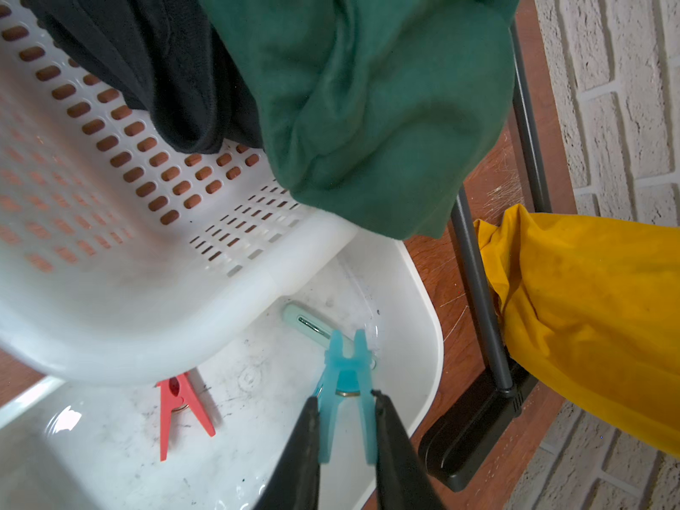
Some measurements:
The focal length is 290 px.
Out of pixel 398,83 and pixel 614,28, the one further from the camera is pixel 614,28.
Measured from the camera, pixel 667,69 sits behind pixel 564,264 by 99 mm.
Comparing how far pixel 639,301 and pixel 449,248 are from the camera, the nearer is pixel 639,301.
The straight-line distance between pixel 669,55 and pixel 639,301 is 357 mm.
Pixel 669,55 lies at roughly 340 mm from the camera.
